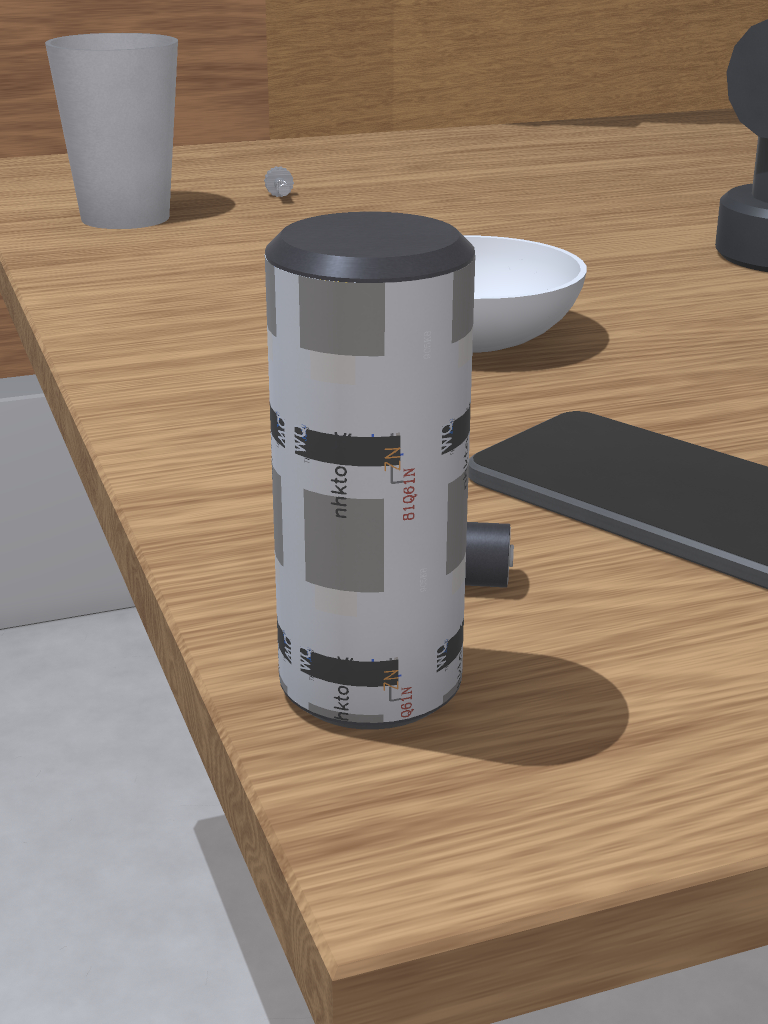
Q1. which is nearer, the cup or the can
Tell me briefly.
A1. The can, by the look of it.

Q2. Is the width of the can above 0.025 m? Return a boolean.
A2. true

Q3. distance camera the bolt
Tell me briefly.
A3. 0.949 m.

Q4. Planning a pinch grasp on the cup: how wide is it? Tell me briefly.
A4. About 0.066 m.

